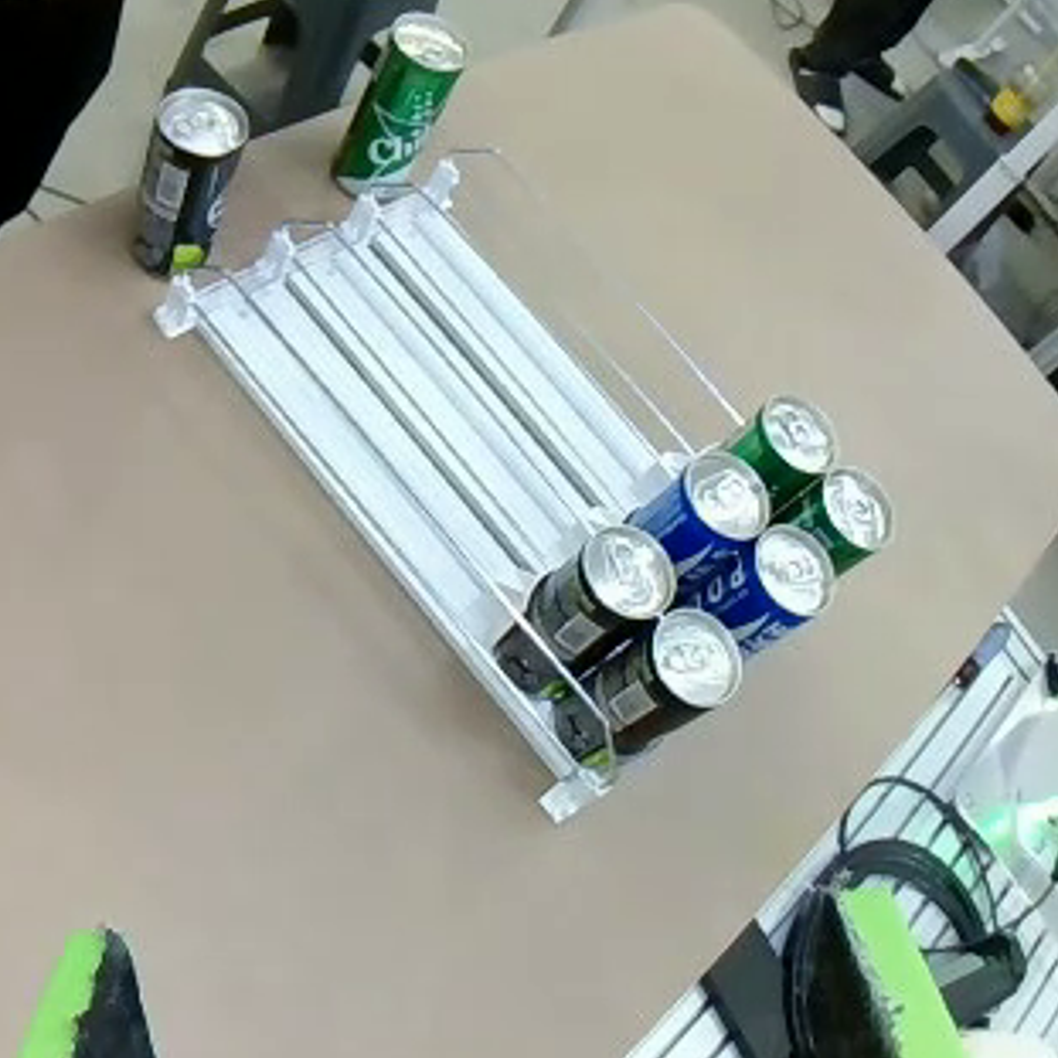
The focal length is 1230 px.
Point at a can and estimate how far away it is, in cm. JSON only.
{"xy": [199, 137], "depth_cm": 64.8}
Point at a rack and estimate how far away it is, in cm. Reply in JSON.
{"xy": [440, 396], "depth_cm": 76.3}
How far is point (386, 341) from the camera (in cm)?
76.7
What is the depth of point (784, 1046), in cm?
80.2
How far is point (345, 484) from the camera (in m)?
0.707
